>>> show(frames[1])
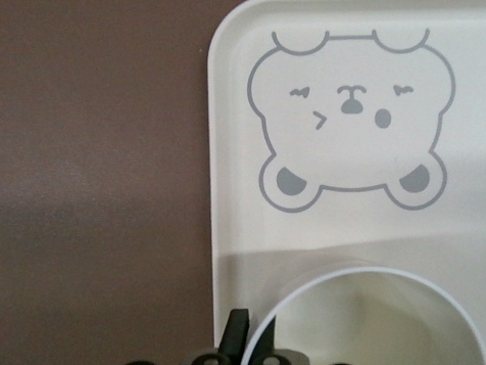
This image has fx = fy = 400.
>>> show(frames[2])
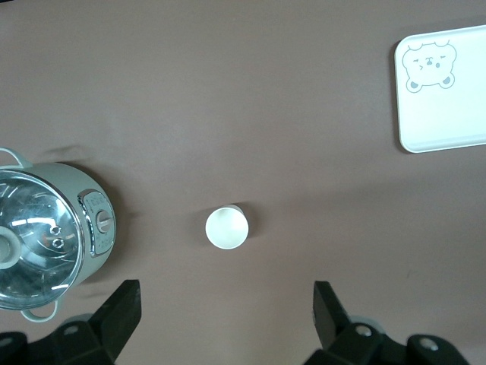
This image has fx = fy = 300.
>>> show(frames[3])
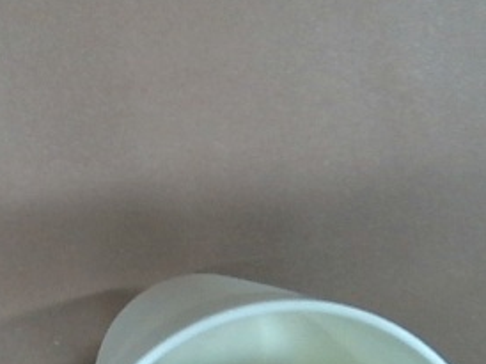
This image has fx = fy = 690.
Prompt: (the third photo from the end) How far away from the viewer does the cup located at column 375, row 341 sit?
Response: Around 7.3 inches.

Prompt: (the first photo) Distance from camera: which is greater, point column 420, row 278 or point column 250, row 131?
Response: Point column 250, row 131.

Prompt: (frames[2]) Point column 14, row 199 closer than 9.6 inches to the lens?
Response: No.

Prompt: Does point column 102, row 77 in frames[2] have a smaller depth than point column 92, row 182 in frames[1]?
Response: No.

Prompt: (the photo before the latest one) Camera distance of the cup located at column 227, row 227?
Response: Around 21.5 inches.

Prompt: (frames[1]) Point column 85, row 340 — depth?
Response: Around 8.3 inches.

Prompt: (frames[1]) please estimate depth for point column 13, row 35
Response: Around 8.6 inches.

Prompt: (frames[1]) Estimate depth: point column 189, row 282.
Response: Around 8.1 inches.

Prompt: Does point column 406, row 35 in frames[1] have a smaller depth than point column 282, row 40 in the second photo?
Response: Yes.

